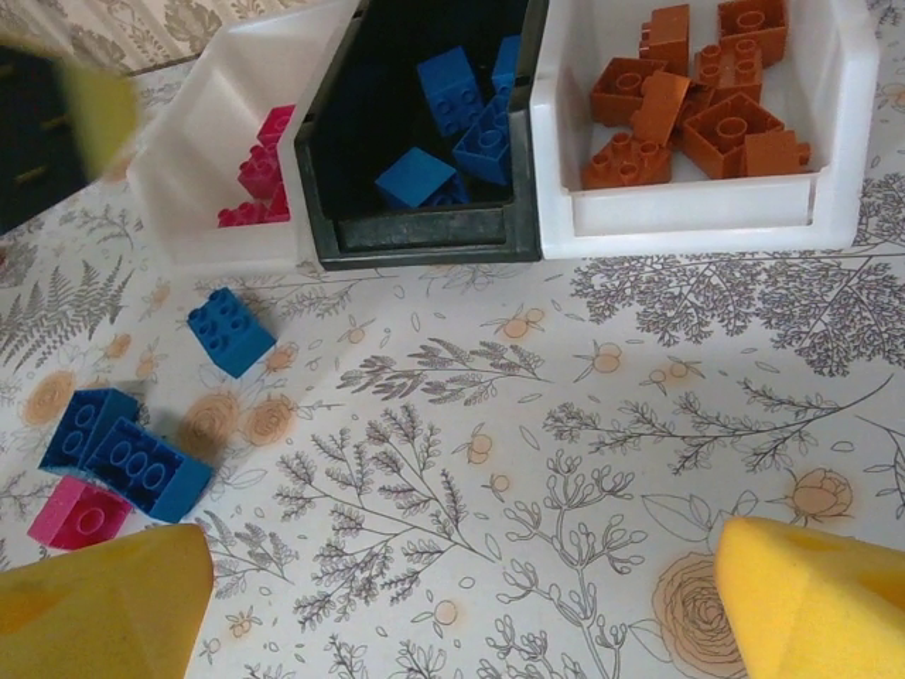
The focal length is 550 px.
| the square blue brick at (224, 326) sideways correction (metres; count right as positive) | -0.132 |
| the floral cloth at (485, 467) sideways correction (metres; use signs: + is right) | 0.012 |
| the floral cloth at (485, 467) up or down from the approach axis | down |
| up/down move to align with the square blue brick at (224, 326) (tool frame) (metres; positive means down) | 0.055 |
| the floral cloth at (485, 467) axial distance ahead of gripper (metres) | 0.125 |
